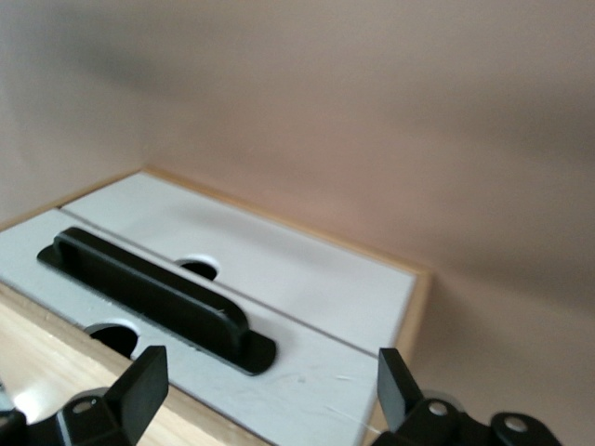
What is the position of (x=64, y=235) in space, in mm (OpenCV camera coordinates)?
(-177, 8, 269)

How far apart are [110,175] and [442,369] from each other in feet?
1.45

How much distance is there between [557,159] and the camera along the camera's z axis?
0.779ft

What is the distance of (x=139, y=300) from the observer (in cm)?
24.7

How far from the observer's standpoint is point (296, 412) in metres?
0.20

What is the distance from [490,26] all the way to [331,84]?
0.364 feet

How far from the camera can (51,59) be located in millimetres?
399

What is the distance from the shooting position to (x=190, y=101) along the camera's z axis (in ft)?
1.13

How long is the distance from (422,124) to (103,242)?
9.94 inches

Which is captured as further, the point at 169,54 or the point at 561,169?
the point at 169,54

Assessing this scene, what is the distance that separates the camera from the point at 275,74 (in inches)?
11.59

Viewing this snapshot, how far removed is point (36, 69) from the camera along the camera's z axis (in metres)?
0.42

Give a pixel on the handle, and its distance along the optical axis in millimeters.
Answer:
(150, 288), 237 millimeters

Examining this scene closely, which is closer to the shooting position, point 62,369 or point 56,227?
point 62,369

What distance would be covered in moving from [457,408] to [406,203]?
0.21 meters

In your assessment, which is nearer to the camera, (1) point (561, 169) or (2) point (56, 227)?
(1) point (561, 169)

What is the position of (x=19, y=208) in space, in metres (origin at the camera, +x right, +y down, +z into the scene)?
(-0.466, -0.026, 0.593)

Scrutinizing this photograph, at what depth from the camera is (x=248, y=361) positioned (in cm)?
22.2
